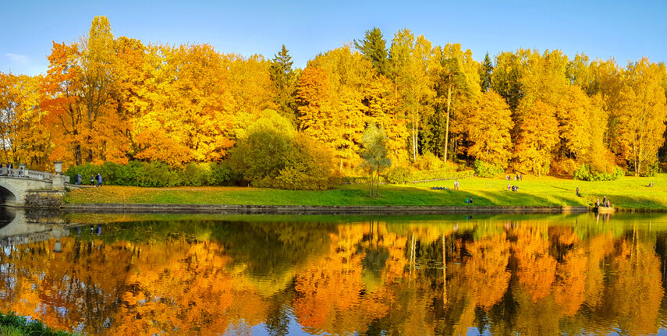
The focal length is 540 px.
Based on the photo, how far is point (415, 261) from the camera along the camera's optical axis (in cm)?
2438

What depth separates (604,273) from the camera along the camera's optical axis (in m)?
22.0

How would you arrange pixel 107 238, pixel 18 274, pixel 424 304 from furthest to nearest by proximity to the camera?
pixel 107 238 > pixel 18 274 > pixel 424 304

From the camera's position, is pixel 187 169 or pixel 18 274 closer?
pixel 18 274

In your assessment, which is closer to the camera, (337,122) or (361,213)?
(361,213)

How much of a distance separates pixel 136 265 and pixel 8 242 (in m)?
11.3

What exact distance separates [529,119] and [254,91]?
35.8 meters

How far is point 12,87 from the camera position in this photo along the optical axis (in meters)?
57.8

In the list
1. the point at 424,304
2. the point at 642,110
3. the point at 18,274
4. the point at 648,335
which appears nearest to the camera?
the point at 648,335

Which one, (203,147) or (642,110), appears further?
(642,110)

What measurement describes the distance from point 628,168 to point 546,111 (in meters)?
17.0

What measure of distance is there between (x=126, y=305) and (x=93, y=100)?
4565 cm

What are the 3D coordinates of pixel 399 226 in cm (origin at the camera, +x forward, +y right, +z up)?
(3837, 475, -423)

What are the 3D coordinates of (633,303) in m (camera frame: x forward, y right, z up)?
(17.02, 9.94, -4.49)

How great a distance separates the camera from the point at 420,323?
14.7 meters

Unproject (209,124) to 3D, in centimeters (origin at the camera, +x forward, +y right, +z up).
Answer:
(5609, -1263, 445)

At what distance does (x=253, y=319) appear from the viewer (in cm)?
1533

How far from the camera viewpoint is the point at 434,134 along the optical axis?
75169 millimetres

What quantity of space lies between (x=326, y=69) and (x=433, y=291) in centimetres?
5298

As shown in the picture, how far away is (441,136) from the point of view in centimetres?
7515

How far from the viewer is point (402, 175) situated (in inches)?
2334

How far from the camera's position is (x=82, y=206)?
47.9m

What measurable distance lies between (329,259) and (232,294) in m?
7.34
